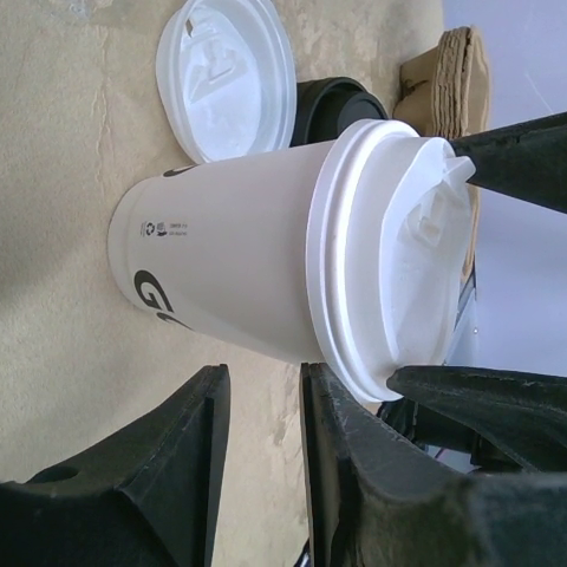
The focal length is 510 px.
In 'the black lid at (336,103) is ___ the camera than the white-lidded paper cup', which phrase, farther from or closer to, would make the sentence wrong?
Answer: closer to
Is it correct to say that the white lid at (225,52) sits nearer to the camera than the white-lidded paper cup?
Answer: no
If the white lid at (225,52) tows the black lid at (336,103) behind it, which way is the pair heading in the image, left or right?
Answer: left
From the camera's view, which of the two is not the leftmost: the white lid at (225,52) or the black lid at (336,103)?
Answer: the black lid
